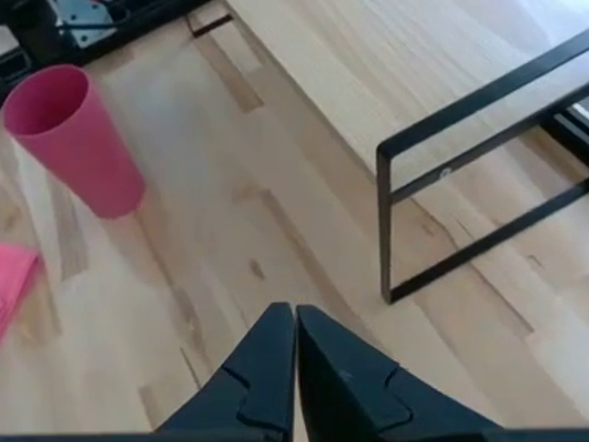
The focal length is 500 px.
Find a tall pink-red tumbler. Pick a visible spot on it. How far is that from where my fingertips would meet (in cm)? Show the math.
Where the fingertips would meet: at (305, 326), depth ≈ 10.9 cm
Tall pink-red tumbler: at (80, 131), depth ≈ 38.6 cm
Forward = object depth - fingertip depth = 38.6 - 10.9 = 27.7 cm
Right of the fingertips ≈ -14.7 cm
Down from the fingertips ≈ -10.3 cm
Total distance = sqrt(forward^2 + right^2 + down^2) = sqrt(27.7^2 + (-14.7)^2 + (-10.3)^2) = 33.0 cm
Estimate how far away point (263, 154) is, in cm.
48.8
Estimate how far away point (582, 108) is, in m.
0.42
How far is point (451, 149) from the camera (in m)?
0.27
